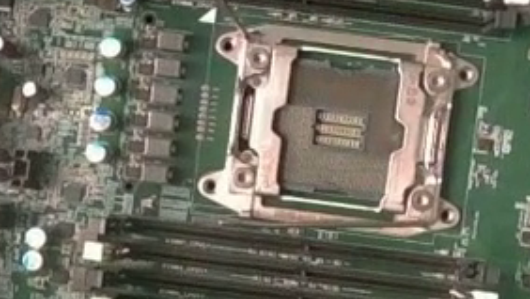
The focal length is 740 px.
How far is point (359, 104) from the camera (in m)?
0.293
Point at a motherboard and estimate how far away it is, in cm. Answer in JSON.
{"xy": [296, 168], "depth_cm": 29.4}
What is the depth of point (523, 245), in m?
0.296
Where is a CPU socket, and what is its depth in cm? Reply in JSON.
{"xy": [341, 113], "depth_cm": 29.3}
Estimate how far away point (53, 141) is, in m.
0.298
